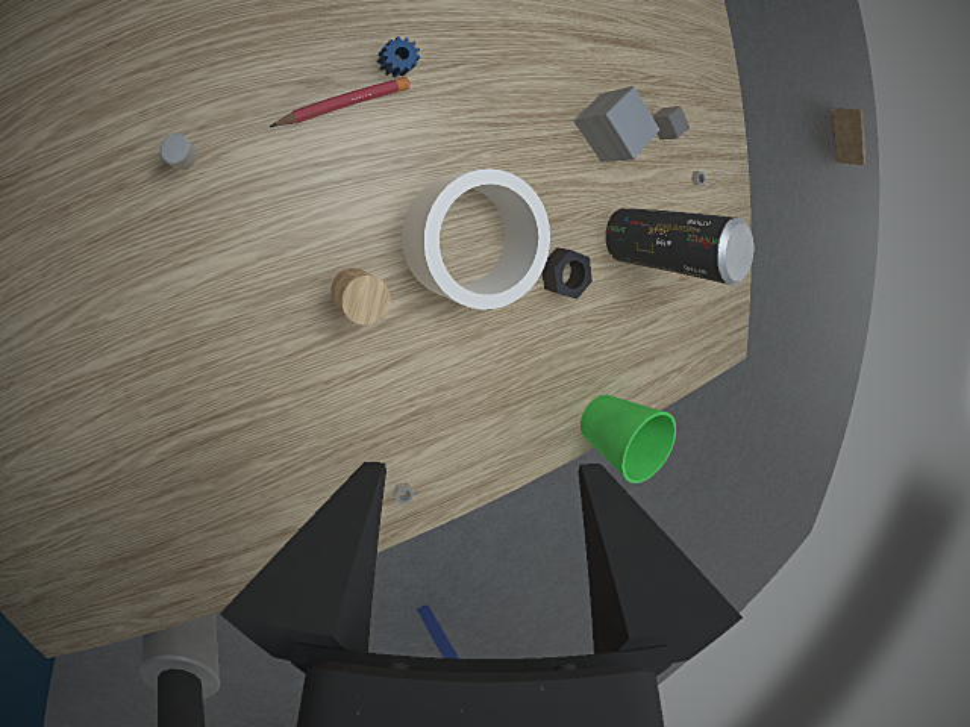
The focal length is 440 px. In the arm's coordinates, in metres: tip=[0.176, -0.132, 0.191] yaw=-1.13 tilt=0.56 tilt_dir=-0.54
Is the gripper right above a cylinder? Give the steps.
Cylinder: pixel (361, 296)
Going straight down, the gripper lands at: (351, 323)
Error right in the picture ≈ 0.000 m
Error up in the picture ≈ 0.029 m
Picture right, in the arm's axes = (cos(yaw), sin(yaw)) = (cos(-1.13), sin(-1.13)) = (0.427, -0.904)
Picture up, in the arm's axes = (-sin(yaw), cos(yaw)) = (0.904, 0.427)
Move = error right * picture right + error up * picture up = 0.000 * (0.427, -0.904) + 0.029 * (0.904, 0.427) = (0.026, 0.012) m
Target = tip + move = (0.176, -0.132) + (0.026, 0.012) = (0.202, -0.120) m
Length of the move = sqrt(0.026^2 + 0.012^2) = 0.029 m
Lined up (within 0.02 m)? 0.029 >= 0.02, so no
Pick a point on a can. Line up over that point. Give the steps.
Can: pixel (682, 243)
Going straight down, the gripper lands at: (351, 323)
Error right in the picture ≈ 0.233 m
Error up in the picture ≈ 0.062 m
Picture right, in the arm's axes = (cos(yaw), sin(yaw)) = (cos(-1.13), sin(-1.13)) = (0.427, -0.904)
Picture up, in the arm's axes = (-sin(yaw), cos(yaw)) = (0.904, 0.427)
Move = error right * picture right + error up * picture up = 0.233 * (0.427, -0.904) + 0.062 * (0.904, 0.427) = (0.156, -0.184) m
Target = tip + move = (0.176, -0.132) + (0.156, -0.184) = (0.332, -0.316) m
Length of the move = sqrt(0.156^2 + (-0.184)^2) = 0.241 m
Lined up before the move (within 0.02 m)? 0.241 >= 0.02, so no
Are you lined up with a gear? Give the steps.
Gear: pixel (402, 52)
Going straight down, the gripper lands at: (351, 323)
Error right in the picture ≈ 0.039 m
Error up in the picture ≈ 0.197 m
Picture right, in the arm's axes = (cos(yaw), sin(yaw)) = (cos(-1.13), sin(-1.13)) = (0.427, -0.904)
Picture up, in the arm's axes = (-sin(yaw), cos(yaw)) = (0.904, 0.427)
Move = error right * picture right + error up * picture up = 0.039 * (0.427, -0.904) + 0.197 * (0.904, 0.427) = (0.195, 0.049) m
Target = tip + move = (0.176, -0.132) + (0.195, 0.049) = (0.371, -0.083) m
Length of the move = sqrt(0.195^2 + 0.049^2) = 0.201 m
Lined up (within 0.02 m)? 0.201 >= 0.02, so no
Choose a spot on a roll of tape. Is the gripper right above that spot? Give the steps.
Roll of tape: pixel (516, 250)
Going straight down, the gripper lands at: (351, 323)
Error right in the picture ≈ 0.125 m
Error up in the picture ≈ 0.048 m
Picture right, in the arm's axes = (cos(yaw), sin(yaw)) = (cos(-1.13), sin(-1.13)) = (0.427, -0.904)
Picture up, in the arm's axes = (-sin(yaw), cos(yaw)) = (0.904, 0.427)
Move = error right * picture right + error up * picture up = 0.125 * (0.427, -0.904) + 0.048 * (0.904, 0.427) = (0.097, -0.093) m
Target = tip + move = (0.176, -0.132) + (0.097, -0.093) = (0.273, -0.225) m
Length of the move = sqrt(0.097^2 + (-0.093)^2) = 0.134 m
Lined up (within 0.02 m)? 0.134 >= 0.02, so no
